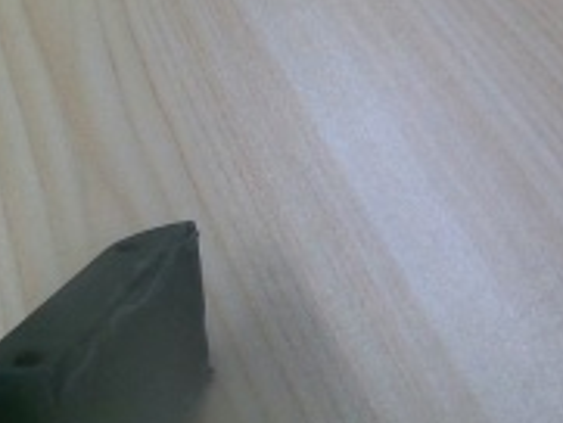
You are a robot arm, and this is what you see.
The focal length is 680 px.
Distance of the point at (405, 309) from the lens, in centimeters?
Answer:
10.5 centimeters
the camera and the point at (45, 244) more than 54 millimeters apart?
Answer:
Yes
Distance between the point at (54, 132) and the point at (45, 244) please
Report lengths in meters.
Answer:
0.023 meters
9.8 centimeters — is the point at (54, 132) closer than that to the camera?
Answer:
No
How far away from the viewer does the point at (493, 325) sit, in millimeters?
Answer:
101 millimeters
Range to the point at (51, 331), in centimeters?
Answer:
6.9 centimeters
